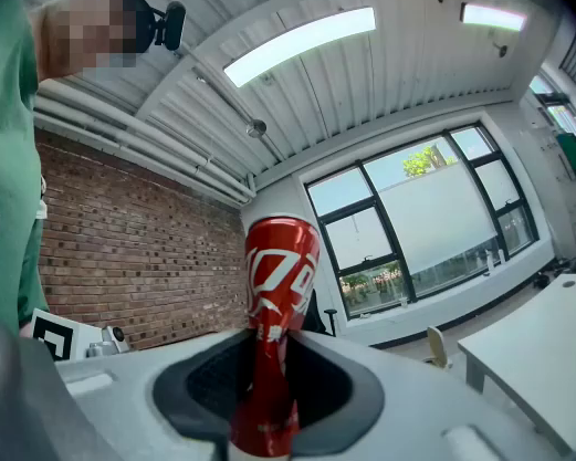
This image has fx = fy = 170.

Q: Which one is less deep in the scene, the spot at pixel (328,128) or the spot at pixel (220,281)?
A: the spot at pixel (220,281)
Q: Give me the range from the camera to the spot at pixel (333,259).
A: 7.7 feet
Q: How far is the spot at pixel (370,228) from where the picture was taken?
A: 7.4 feet
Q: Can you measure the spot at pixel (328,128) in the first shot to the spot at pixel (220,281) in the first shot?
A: 8.0 feet
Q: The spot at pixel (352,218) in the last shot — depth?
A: 7.8 feet
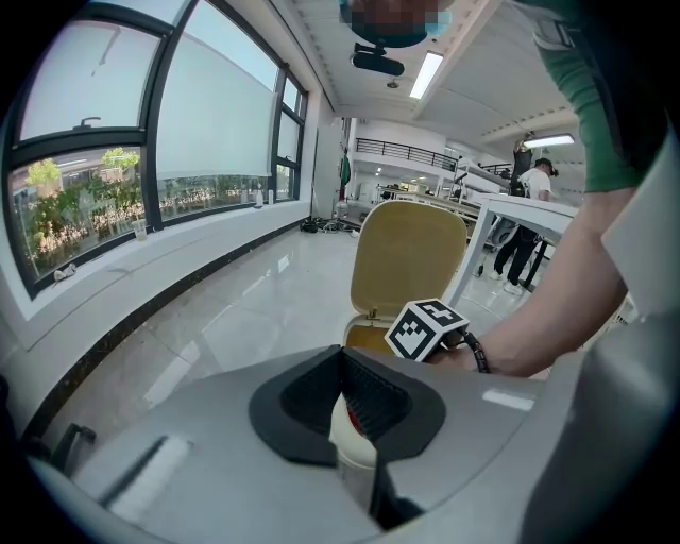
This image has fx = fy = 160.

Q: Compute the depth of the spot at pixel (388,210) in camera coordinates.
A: 0.7 feet
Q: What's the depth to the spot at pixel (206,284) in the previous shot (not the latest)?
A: 5.1 feet
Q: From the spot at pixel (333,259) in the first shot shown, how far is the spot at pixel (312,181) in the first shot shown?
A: 4.2 feet
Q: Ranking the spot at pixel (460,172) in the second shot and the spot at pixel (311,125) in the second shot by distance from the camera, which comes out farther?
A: the spot at pixel (460,172) in the second shot
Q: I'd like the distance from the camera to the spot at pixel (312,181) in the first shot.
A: 8.9 feet
